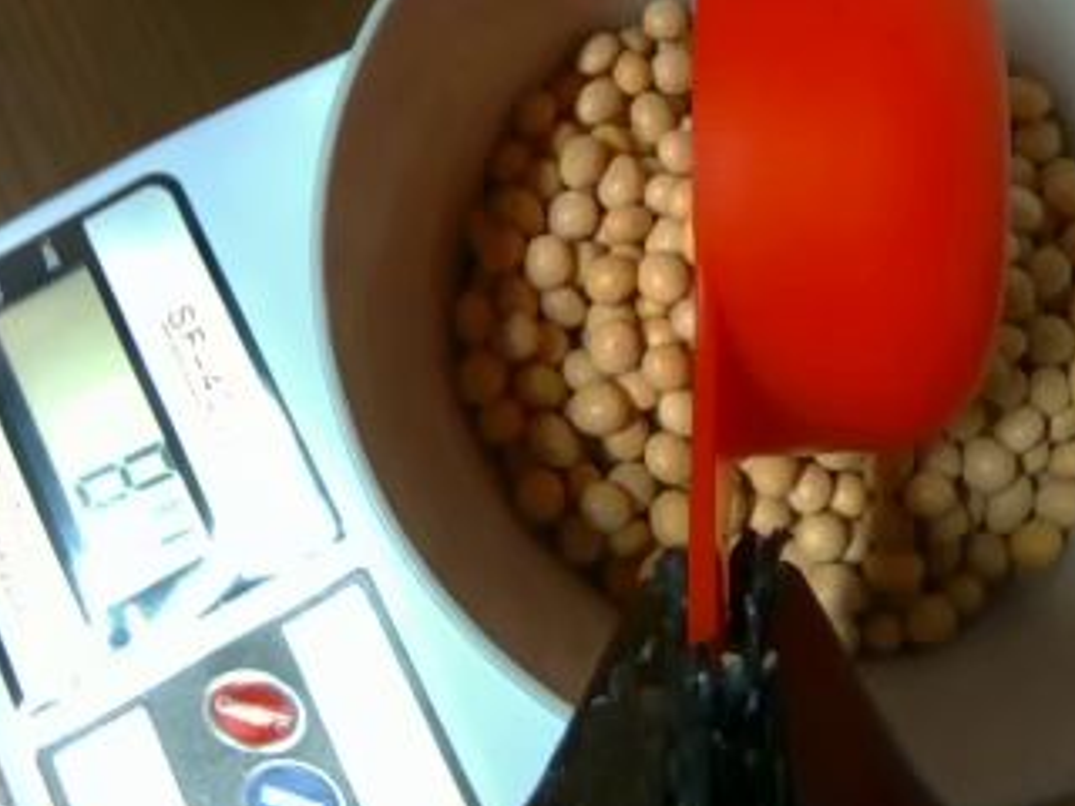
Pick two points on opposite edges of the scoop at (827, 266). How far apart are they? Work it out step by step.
True size: about 2.9 cm
Edge pixels: (695, 266), (1001, 268)
Size in the image = sqrt((1001 - 695)^2 + (268 - 266)^2) = 306 px
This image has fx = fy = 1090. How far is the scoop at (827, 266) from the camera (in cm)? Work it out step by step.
Depth = focal length * true size / size in the image = 1090 * 2.9 / 306 = 10.3 cm
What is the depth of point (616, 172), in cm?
15.1
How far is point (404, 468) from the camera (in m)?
0.114
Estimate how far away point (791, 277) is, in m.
0.099
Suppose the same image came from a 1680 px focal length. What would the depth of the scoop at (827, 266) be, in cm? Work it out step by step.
Depth = focal length * true size / size in the image = 1680 * 2.9 / 306 = 15.9 cm
